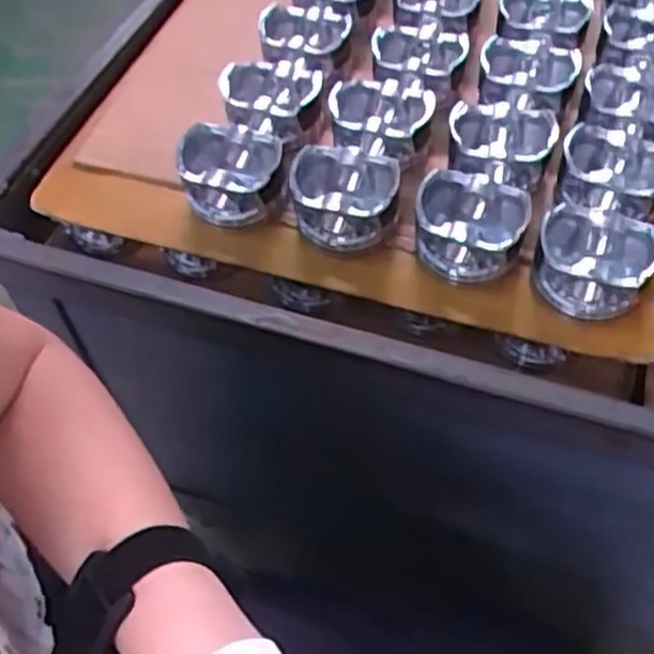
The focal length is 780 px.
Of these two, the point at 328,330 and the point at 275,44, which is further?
the point at 275,44

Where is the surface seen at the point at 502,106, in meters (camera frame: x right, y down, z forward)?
(0.141, -0.177, 0.618)

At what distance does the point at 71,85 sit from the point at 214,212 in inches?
52.22

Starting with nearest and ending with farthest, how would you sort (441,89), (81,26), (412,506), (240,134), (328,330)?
(328,330), (240,134), (441,89), (412,506), (81,26)

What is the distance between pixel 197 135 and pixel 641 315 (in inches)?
14.14

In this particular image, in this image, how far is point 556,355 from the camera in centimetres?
58.2

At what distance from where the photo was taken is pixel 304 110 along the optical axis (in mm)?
601

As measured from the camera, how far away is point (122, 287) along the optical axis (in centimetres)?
56.3

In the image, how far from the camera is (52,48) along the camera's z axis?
175.8 centimetres

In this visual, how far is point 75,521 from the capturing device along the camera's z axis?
0.34m

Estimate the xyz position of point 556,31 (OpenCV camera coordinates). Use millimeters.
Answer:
(204, -263, 681)

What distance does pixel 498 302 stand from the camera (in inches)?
22.46

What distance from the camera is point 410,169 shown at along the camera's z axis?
0.64 m

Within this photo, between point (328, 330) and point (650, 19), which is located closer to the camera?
point (328, 330)

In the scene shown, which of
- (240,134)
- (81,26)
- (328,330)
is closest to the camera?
(328,330)

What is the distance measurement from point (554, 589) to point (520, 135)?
472 millimetres

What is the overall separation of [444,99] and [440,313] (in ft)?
0.70

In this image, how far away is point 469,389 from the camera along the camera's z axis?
1.698ft

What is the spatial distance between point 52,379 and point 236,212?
25.4 centimetres

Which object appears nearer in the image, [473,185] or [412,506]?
[473,185]

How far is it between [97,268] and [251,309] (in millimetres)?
119

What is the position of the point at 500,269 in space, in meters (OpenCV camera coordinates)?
(0.126, -0.042, 0.561)

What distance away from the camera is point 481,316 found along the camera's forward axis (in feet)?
1.82
